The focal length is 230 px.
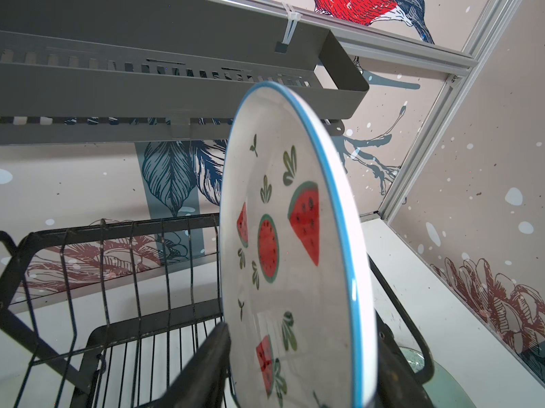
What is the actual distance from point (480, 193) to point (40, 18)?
746mm

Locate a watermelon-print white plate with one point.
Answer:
[299,247]

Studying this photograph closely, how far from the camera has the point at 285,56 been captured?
30.8 cm

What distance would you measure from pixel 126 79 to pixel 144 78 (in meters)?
0.011

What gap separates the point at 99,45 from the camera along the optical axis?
0.239 m

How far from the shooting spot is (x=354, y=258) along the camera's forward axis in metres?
0.059

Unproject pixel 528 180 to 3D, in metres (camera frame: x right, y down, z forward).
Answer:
(0.504, -0.043, 0.412)

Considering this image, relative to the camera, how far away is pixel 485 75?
45.3 centimetres

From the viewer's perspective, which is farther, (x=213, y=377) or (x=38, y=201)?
(x=38, y=201)

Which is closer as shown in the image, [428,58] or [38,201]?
[38,201]

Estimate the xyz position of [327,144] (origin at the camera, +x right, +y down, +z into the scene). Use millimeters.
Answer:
(18, -18, 73)

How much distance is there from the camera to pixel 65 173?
345 mm

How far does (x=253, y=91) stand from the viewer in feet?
0.459

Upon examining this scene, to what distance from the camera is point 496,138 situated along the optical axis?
0.450m

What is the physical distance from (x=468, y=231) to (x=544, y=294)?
16.3 cm

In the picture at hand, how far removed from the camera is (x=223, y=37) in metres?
0.267

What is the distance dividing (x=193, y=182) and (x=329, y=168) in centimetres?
39.8

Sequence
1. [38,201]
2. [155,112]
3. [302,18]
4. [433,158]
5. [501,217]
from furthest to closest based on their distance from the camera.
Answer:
[433,158], [501,217], [38,201], [302,18], [155,112]
